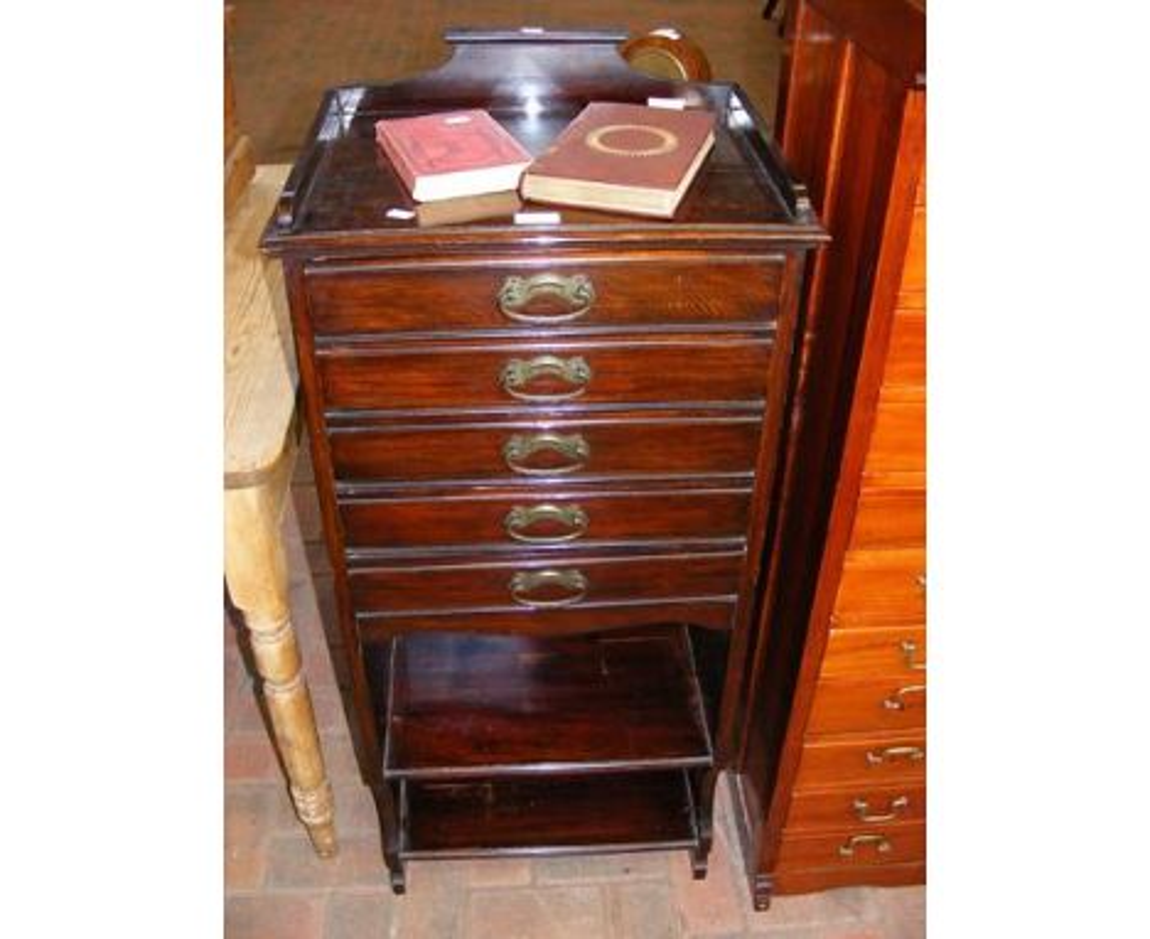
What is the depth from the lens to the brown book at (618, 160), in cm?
127.6
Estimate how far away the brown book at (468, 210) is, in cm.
122.5
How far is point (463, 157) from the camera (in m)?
1.301
